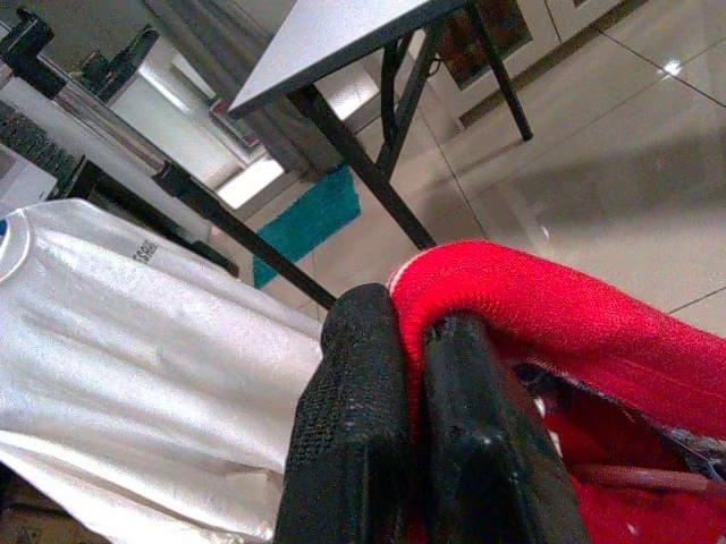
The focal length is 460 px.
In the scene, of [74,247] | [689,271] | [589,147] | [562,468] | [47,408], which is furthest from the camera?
[589,147]

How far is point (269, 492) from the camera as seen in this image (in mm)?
458

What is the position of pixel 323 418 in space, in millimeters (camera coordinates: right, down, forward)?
(-6, 19, 62)

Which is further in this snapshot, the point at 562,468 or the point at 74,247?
the point at 74,247

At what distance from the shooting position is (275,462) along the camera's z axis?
19.36 inches

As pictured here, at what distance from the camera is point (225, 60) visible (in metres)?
1.385

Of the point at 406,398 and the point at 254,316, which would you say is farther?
the point at 254,316

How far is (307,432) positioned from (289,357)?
22.37 inches

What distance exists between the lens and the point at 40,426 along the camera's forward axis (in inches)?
13.65

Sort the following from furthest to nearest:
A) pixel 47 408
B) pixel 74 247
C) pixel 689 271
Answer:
pixel 689 271
pixel 74 247
pixel 47 408

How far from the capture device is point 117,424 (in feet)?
1.286

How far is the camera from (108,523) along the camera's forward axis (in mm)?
341

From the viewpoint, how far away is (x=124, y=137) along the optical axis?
0.488m

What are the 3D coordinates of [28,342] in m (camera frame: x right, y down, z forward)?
(-0.285, 0.058, 0.385)

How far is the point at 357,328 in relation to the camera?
7.2 cm

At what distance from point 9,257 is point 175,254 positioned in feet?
0.639

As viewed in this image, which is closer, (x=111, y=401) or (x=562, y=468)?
(x=562, y=468)

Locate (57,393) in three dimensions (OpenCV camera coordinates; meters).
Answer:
(-0.252, 0.098, 0.373)

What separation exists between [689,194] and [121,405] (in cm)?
99.7

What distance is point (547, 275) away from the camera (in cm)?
8.4

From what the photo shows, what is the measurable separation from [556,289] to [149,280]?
0.531m

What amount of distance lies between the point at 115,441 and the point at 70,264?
0.654ft

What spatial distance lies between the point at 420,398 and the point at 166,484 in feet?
1.247
